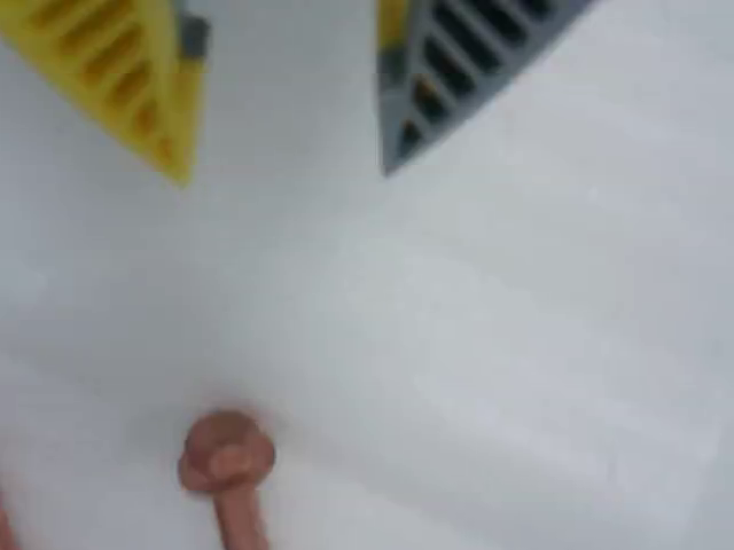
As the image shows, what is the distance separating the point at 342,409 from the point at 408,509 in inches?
1.49

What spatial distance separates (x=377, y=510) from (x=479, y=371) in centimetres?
5.5

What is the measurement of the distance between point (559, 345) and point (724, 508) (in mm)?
76

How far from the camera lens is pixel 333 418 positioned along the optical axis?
0.554 ft

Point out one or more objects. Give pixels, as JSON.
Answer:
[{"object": "bare bolt", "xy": [226, 460]}]

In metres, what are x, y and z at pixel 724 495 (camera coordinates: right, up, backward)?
(0.120, -0.074, -0.168)

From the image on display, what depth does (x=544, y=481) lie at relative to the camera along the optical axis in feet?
0.556

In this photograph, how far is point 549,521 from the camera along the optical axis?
0.550ft

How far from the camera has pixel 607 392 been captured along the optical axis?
0.170 m

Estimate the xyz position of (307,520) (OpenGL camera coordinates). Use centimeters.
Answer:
(-1.5, -8.1, -16.7)

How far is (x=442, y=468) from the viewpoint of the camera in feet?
0.554

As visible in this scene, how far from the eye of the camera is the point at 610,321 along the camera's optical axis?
0.170 metres

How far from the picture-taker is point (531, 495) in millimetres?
169

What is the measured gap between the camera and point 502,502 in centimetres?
16.9
